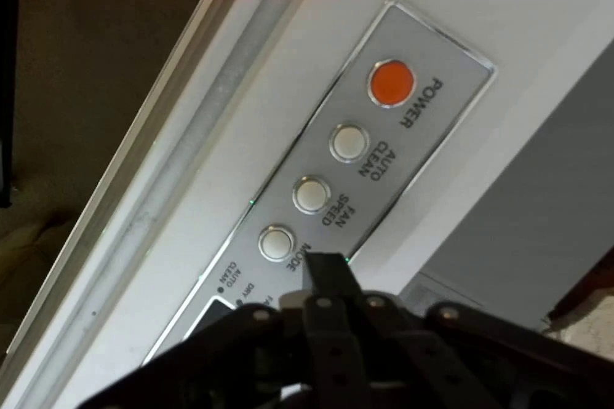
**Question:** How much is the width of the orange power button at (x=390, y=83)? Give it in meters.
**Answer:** 0.018 meters

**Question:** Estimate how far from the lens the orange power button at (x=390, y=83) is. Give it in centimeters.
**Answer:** 16.9 centimeters

